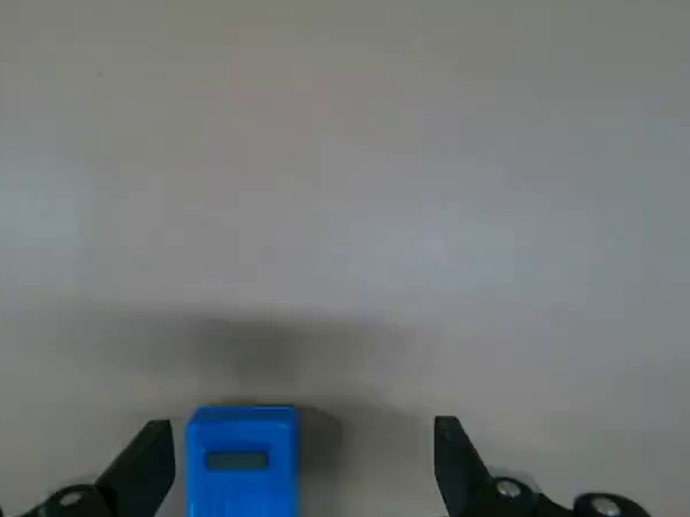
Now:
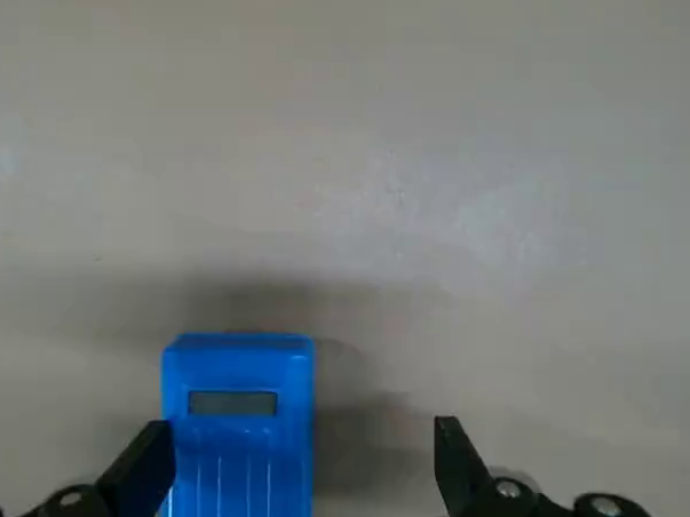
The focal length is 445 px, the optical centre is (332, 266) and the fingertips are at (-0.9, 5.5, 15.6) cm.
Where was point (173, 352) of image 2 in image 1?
[194, 425]
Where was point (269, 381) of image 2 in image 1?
[262, 442]
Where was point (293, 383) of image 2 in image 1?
[280, 444]
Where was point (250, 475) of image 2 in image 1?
[249, 511]
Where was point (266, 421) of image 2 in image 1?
[260, 473]
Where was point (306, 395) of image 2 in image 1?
[289, 452]
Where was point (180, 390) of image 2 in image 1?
[198, 452]
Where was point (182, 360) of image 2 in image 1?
[200, 430]
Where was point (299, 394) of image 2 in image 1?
[284, 452]
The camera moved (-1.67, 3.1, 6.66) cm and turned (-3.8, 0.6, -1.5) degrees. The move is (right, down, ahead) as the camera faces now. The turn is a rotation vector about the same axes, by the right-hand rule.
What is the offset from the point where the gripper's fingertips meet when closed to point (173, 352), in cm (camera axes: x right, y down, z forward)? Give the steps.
In image 1: (194, 425)
Lens distortion: small
Without the rotation = (194, 425) rotated by (3.8, -0.6, 1.5) degrees = (188, 389)
Disparity in y = 389 - 352 = 37 px
Pixels from centre = 389 - 266 = 123 px
Depth = (focal length * move down - pixels from centre * move ahead) / disparity = (445 * 3.1 - 123 * 6.66) / 37 = (1379.5 - 819.18) / 37 = 560.32 / 37 = 15.1 cm
Right of the camera = (x - centre x) * depth / focal length = (173 - 332) * 15.1 / 445 = -5.4 cm
Down from the camera = (y - centre y) * depth / focal length = (352 - 266) * 15.1 / 445 = 2.9 cm
Offset = (right, down, depth) - fingertips = (-5.4, 2.9, 15.1) - (-0.9, 5.5, 15.6) = (-4.5, -2.6, -0.5) cm
Between the fingers? no
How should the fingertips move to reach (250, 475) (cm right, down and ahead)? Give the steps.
In image 1: (249, 511)
Lens distortion: small
Without the rotation = (249, 511) rotated by (3.8, -0.6, 1.5) degrees = (241, 472)
Disparity in x = 241 - 250 = -9 px, too small to triangulate
Depth by eye: about 15.1 cm
Right of the camera = (x - centre x) * depth / focal length = (250 - 332) * 15.1 / 445 = -2.8 cm
Down from the camera = (y - centre y) * depth / focal length = (475 - 266) * 15.1 / 445 = 7.1 cm
Offset = (right, down, depth) - fingertips = (-2.8, 7.1, 15.1) - (-0.9, 5.5, 15.6) = (-1.9, 1.6, -0.5) cm
Between the fingers? maybe
